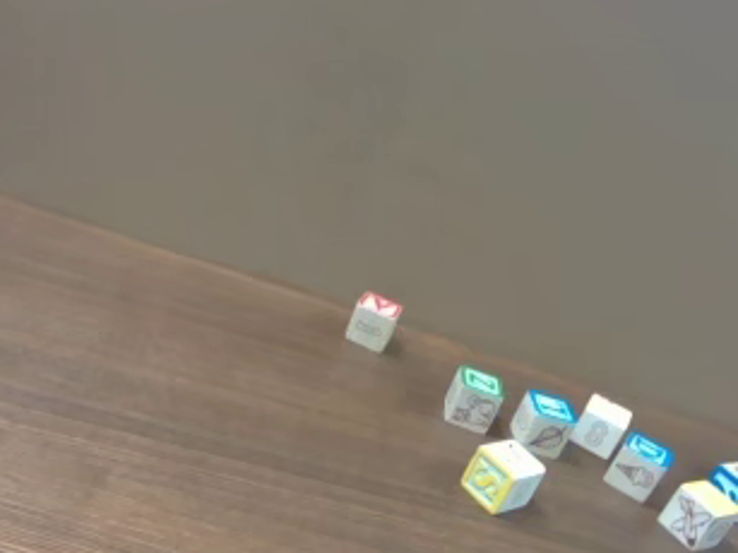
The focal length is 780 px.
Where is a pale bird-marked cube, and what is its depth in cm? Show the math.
Position in the image: (503, 477)
Edge pixels: (477, 450), (528, 501)
Apparent size = sqrt((528 - 477)^2 + (501 - 450)^2) = 72 px
True size ≈ 4.1 cm
Distance from the camera = focal length * true size / apparent size = 780 * 4.1 / 72 = 44.4 cm
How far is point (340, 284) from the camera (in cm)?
62.0
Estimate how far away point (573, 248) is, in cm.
59.7
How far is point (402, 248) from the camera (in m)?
0.603
